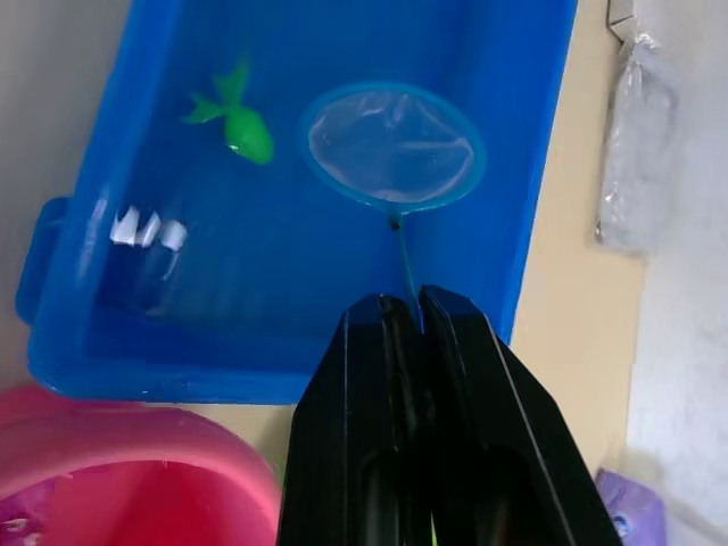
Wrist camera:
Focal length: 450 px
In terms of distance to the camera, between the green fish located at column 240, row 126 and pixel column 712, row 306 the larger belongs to pixel column 712, row 306.
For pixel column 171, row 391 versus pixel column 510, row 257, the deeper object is pixel column 510, row 257.
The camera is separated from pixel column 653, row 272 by 499 millimetres.
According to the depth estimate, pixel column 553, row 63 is 202 millimetres from the camera.
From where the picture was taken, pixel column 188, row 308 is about 171 millimetres away.
